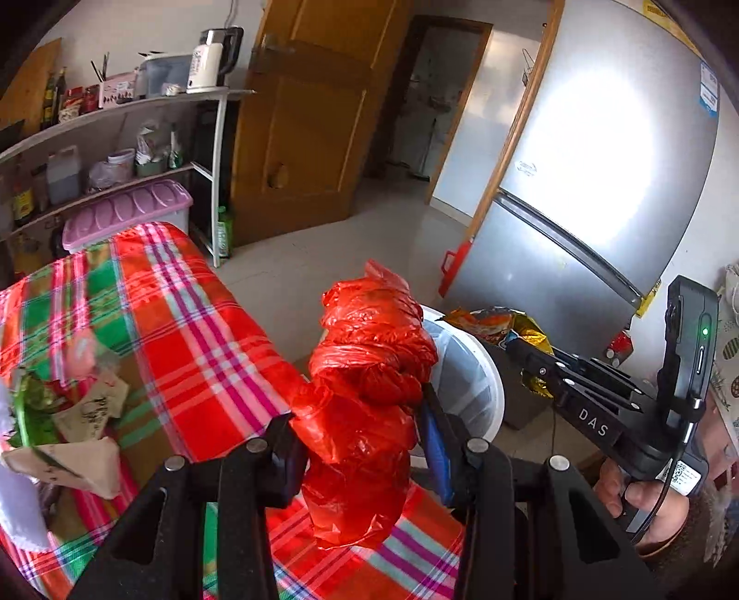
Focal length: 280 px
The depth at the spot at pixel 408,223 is 1.972 m.
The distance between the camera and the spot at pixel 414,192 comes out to 2.715 m.
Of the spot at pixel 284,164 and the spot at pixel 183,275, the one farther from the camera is the spot at pixel 284,164.
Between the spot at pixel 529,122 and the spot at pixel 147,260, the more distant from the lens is the spot at pixel 529,122.
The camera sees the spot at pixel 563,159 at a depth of 0.461 m.
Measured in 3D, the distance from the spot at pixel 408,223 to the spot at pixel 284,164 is 1.099 m.
